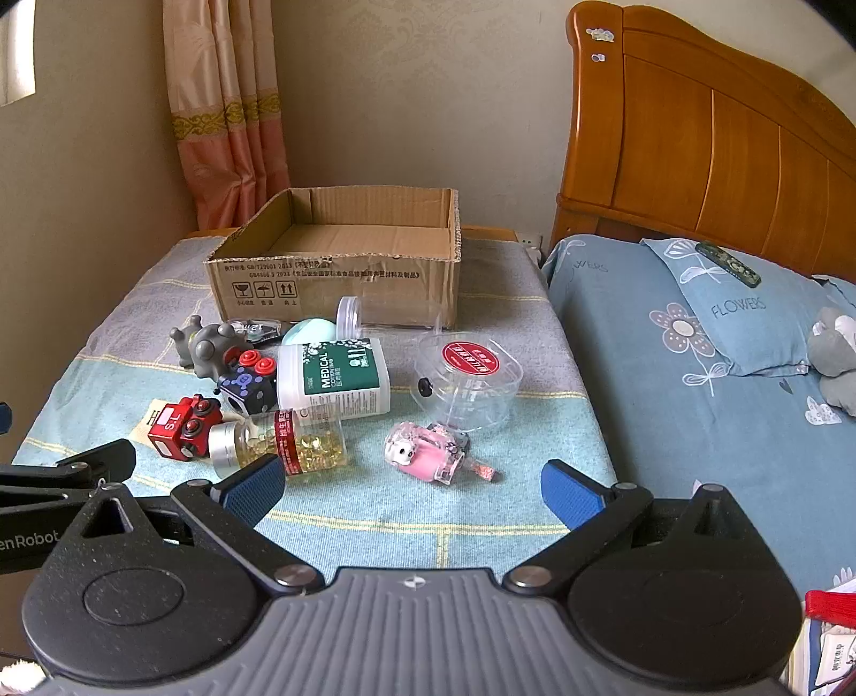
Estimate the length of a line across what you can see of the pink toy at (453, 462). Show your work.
Actual span ≈ 7.8 cm
Edges: (389, 434), (490, 479)
Apparent span = √((490 - 389)² + (479 - 434)²) = 111 px
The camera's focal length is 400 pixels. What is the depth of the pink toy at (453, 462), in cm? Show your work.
Depth = focal length × actual span / apparent span = 400 × 7.8 / 111 = 28.1 cm
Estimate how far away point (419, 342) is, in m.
0.383
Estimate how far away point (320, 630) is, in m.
0.044
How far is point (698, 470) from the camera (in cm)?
39.1
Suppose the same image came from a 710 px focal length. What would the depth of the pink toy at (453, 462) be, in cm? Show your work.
Depth = focal length × actual span / apparent span = 710 × 7.8 / 111 = 49.9 cm
